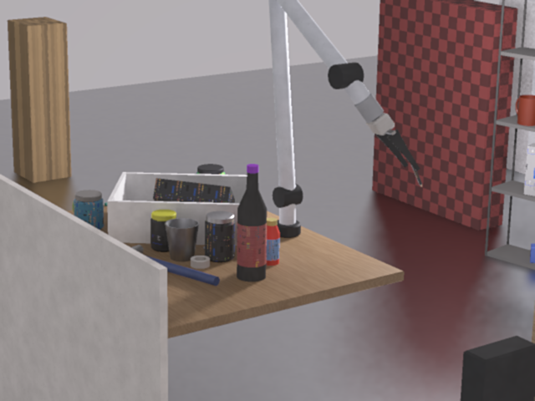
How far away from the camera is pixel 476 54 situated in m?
5.54

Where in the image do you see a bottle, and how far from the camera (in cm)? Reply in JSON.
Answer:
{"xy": [252, 230], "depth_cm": 325.4}

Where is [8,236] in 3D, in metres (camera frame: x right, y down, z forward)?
(-0.734, 0.103, 3.634)

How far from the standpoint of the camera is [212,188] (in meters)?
3.62

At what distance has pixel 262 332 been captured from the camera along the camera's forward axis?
4542 mm

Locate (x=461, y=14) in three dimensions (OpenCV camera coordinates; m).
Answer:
(0.843, -0.810, 5.575)

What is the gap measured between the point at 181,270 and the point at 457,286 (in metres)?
1.97

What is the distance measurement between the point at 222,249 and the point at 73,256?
0.40 meters

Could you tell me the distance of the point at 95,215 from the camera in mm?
3650

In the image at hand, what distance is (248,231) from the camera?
325.6 cm

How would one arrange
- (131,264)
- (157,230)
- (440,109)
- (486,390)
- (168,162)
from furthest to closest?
(168,162)
(440,109)
(157,230)
(131,264)
(486,390)

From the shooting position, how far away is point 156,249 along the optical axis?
11.488ft

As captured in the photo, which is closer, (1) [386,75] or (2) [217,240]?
(2) [217,240]

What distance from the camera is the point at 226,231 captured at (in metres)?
3.41

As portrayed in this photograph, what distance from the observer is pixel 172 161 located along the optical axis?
6741 millimetres

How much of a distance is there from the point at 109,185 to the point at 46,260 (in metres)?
2.86

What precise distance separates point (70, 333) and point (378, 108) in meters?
1.01

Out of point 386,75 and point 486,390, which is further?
point 386,75
